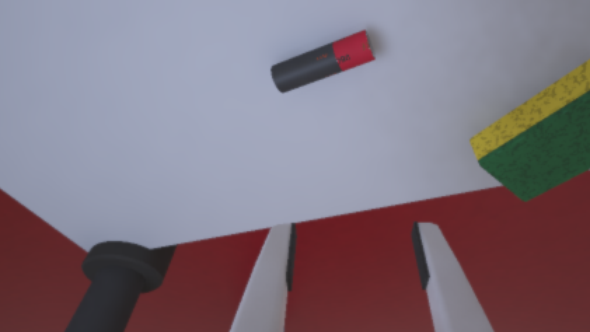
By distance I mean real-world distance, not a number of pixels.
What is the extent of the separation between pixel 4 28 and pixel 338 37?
0.743 ft

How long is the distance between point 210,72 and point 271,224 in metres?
0.190

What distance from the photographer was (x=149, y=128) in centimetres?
31.1

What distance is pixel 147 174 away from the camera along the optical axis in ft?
1.161

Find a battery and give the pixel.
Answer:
(323, 62)

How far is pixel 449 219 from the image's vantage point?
5.652 feet

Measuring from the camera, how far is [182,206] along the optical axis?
38.5cm

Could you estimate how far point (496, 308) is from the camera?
7.775 ft

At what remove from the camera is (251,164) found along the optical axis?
33.2 cm

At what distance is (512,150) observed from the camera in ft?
0.819

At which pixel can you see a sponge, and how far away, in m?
(564, 130), 0.232 m

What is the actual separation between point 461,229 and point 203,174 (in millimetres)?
1739

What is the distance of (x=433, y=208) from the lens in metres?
1.671

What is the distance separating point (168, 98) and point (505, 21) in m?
0.252

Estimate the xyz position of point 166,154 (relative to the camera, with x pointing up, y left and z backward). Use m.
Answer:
(0.011, 0.114, -0.333)

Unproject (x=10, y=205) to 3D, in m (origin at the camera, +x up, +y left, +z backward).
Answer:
(-0.180, 1.362, -1.917)
